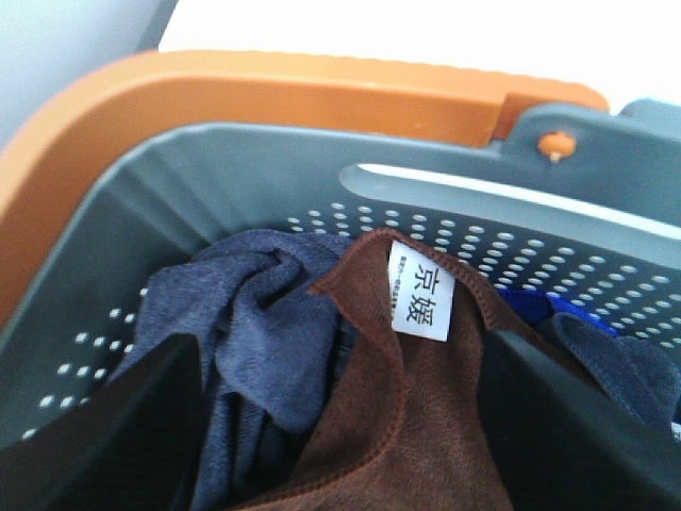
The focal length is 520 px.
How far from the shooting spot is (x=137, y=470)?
0.086 metres

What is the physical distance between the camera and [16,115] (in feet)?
1.023

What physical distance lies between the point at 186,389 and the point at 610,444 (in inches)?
3.06

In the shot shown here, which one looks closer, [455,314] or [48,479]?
[48,479]

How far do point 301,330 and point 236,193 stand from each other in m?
0.056

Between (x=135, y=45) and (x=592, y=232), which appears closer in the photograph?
(x=592, y=232)

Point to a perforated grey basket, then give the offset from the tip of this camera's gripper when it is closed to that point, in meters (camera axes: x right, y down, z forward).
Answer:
(245, 181), offset (-0.033, -0.050, 0.065)

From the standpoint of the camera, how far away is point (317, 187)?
186 mm

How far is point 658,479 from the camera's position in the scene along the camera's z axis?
0.064 meters

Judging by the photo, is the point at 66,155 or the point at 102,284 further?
the point at 102,284

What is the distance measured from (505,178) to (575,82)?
1.52 inches

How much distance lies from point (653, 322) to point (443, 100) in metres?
0.148

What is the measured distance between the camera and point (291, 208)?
20.5 centimetres

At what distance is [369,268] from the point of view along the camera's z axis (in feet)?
0.635

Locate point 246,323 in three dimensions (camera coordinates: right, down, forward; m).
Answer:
(-0.032, 0.032, 0.183)

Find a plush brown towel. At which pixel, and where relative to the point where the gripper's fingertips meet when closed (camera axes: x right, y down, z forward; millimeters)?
(426, 410), offset (33, 36, 80)

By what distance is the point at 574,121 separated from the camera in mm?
122

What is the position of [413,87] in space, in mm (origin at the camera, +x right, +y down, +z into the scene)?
(18, -34, 126)

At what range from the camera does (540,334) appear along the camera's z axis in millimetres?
212
